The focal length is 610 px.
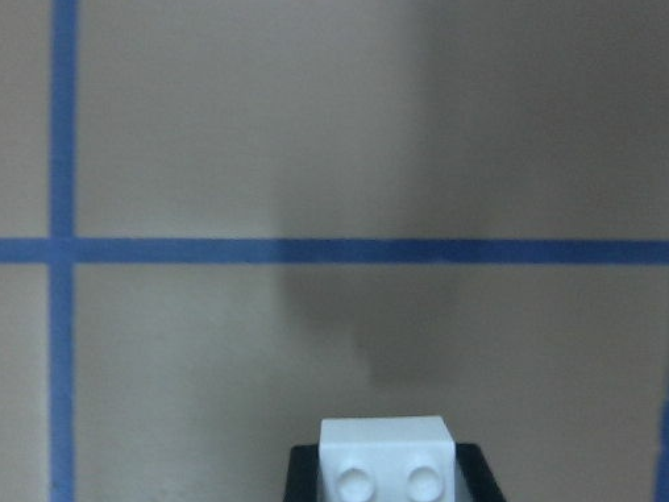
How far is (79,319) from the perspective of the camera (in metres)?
0.221

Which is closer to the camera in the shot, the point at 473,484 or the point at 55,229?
the point at 473,484

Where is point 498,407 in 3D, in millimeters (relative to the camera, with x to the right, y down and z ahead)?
(63, 60, 232)

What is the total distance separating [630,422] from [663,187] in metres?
0.090

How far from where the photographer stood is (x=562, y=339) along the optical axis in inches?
9.08

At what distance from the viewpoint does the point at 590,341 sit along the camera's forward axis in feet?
0.756

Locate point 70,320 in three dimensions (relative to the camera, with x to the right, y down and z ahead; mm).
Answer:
(-95, 25, 221)

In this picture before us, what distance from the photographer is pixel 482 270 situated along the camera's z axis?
227 millimetres

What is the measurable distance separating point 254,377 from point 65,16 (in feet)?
0.475

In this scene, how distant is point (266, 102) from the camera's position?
22.3 cm

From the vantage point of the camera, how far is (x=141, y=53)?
218mm

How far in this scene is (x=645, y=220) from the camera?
0.746ft

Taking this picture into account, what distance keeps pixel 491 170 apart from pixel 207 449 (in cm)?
14.9

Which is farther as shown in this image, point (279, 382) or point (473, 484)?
point (279, 382)

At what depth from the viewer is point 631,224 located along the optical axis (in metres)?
0.227

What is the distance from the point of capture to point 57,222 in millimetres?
220

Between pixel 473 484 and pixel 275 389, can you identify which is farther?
pixel 275 389

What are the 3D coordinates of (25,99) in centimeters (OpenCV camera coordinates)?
(-10.9, -5.3, 21.7)

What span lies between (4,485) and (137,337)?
0.250 feet

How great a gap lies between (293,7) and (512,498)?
20.1cm
